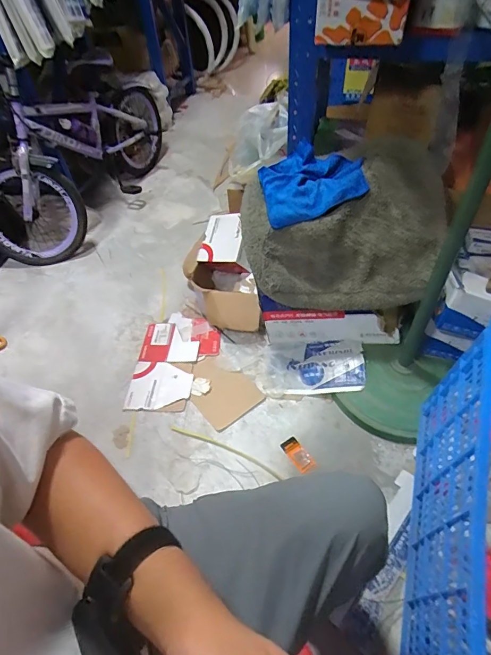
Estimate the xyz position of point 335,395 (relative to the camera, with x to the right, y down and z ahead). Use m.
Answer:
(0.270, 0.203, 1.199)

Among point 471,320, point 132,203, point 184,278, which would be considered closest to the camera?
point 471,320

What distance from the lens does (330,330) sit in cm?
126.5

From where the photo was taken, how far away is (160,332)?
139.6 centimetres

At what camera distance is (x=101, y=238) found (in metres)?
1.717

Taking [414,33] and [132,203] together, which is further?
[132,203]

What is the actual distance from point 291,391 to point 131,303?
0.699m

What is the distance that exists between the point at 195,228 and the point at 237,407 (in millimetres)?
918

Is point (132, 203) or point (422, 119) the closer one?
point (422, 119)

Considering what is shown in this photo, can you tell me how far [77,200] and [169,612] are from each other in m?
1.613

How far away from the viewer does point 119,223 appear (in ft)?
5.659

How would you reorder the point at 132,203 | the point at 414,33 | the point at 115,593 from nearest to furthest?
1. the point at 115,593
2. the point at 414,33
3. the point at 132,203

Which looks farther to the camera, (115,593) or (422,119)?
(422,119)

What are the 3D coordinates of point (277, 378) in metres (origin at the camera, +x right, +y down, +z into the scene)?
(0.101, 0.159, 1.253)

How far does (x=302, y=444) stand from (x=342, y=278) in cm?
48.9

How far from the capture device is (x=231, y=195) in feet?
4.783

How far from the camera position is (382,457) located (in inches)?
42.91

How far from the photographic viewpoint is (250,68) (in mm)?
2440

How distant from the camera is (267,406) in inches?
47.68

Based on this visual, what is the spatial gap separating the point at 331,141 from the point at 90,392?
3.907 ft

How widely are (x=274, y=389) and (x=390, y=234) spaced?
0.556 metres

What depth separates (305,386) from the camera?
1.232m

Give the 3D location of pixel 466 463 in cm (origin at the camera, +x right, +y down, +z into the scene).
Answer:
(40.9, 25.1, 74.0)
